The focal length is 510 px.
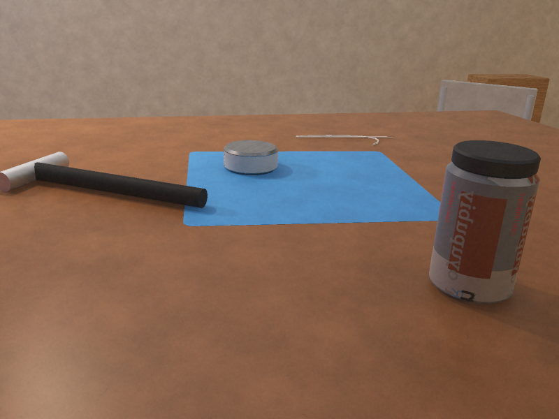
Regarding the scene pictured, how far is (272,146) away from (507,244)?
1.437 feet

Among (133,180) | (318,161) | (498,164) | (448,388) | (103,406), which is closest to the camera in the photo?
(103,406)

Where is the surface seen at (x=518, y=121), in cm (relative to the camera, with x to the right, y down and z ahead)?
(57.3, -21.1, 122.5)

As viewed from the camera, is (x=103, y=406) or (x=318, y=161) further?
(x=318, y=161)

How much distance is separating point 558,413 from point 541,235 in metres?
0.313

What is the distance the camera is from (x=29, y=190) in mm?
680

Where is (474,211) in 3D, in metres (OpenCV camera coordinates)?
(0.161, 0.001, 0.421)

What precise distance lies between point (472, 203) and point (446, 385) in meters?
0.150

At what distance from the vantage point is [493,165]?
405mm

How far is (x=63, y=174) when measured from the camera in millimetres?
685

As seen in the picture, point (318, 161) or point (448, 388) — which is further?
point (318, 161)

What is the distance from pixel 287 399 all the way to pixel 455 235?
20.5 centimetres

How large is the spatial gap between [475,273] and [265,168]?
0.401 meters

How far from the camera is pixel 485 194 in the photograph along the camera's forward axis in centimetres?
41.2

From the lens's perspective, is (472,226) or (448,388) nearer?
(448,388)

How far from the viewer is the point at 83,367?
1.177ft

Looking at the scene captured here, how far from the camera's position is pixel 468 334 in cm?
41.1

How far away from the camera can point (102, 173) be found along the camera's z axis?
67.5cm

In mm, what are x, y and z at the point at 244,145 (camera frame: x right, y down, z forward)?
(-54, -100, 796)

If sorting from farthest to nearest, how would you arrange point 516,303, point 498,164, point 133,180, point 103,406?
1. point 133,180
2. point 516,303
3. point 498,164
4. point 103,406

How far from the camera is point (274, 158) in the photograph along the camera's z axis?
78.1cm

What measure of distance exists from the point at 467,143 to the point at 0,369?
41.0cm

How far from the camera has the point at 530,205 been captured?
1.384 ft
